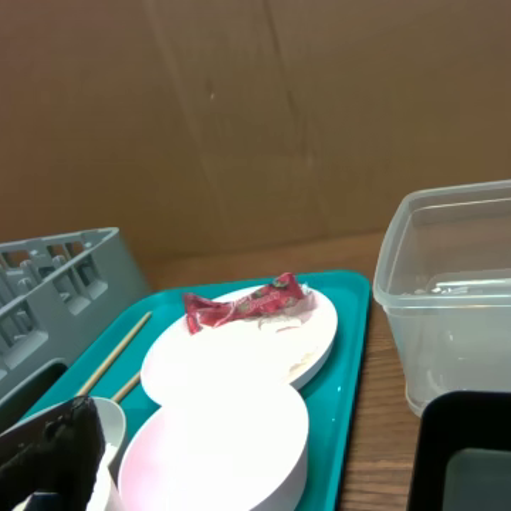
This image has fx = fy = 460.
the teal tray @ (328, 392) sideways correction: 0.6 centimeters to the right.
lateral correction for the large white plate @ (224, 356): 9.2 centimeters to the left.
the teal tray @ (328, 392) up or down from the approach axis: Down.
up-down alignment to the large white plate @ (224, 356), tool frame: 20.0 centimeters down.
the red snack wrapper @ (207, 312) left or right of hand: Left.
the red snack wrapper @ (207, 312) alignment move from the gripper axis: 11.7 centimeters to the left and 18.0 centimeters down.
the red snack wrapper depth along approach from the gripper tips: 33.1 centimeters.
